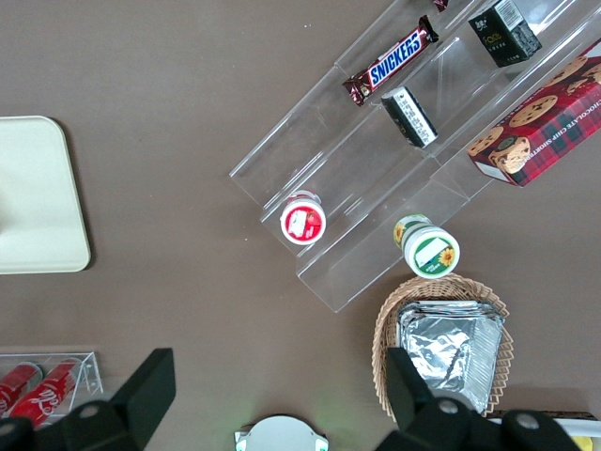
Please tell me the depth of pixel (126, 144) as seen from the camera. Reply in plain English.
Somewhere near 22.2 in.
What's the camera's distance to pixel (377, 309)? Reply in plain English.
Approximately 25.3 in.
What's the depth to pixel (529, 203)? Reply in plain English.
23.0 in from the camera.
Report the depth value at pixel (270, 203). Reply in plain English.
I'd say 23.0 in.
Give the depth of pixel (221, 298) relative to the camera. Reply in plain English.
It's about 25.0 in away.
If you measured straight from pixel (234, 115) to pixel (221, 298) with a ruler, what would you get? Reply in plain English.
I'd say 11.9 in.
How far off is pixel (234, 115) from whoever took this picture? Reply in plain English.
That's 21.8 in.
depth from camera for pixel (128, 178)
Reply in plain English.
Approximately 22.8 in.
